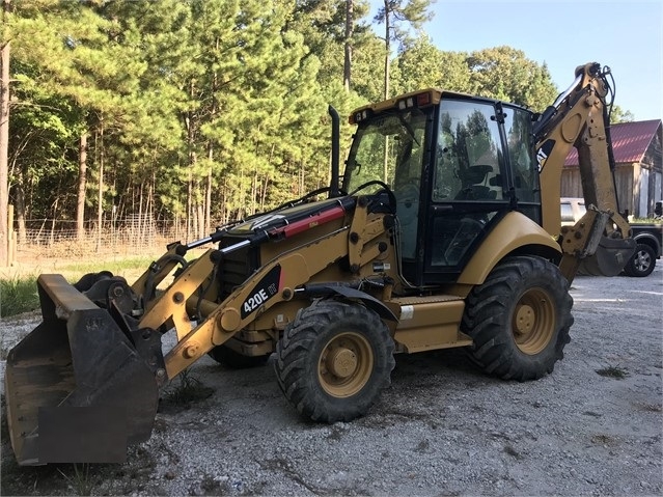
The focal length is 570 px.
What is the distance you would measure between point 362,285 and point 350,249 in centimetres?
33

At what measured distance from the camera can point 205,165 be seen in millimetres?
20234

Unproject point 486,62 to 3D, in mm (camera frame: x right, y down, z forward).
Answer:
(17075, -20513, 63000)

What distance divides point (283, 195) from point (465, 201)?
25.0 metres

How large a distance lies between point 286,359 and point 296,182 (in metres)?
26.5

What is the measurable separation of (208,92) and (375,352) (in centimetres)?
1810

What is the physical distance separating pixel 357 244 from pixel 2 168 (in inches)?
546

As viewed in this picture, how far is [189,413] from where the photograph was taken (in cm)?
460

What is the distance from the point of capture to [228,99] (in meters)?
19.9

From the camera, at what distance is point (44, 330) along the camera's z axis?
4.51 meters

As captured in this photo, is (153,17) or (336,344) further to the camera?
(153,17)

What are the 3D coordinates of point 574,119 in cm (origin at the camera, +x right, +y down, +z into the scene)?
(278, -147, 652)

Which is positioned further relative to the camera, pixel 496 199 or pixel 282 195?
pixel 282 195

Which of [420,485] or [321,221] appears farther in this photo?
[321,221]

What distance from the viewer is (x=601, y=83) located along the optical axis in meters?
6.69

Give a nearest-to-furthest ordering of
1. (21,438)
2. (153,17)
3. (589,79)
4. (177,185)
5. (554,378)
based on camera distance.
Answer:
(21,438) → (554,378) → (589,79) → (153,17) → (177,185)

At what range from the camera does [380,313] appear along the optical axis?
463 cm

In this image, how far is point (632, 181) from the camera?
2955cm

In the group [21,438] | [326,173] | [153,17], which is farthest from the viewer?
[326,173]

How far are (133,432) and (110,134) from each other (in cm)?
1817

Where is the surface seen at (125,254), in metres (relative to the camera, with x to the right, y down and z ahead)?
(-6.59, 0.20, 18.22)

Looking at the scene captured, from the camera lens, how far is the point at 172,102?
18.5 metres

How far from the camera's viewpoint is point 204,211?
77.3 ft
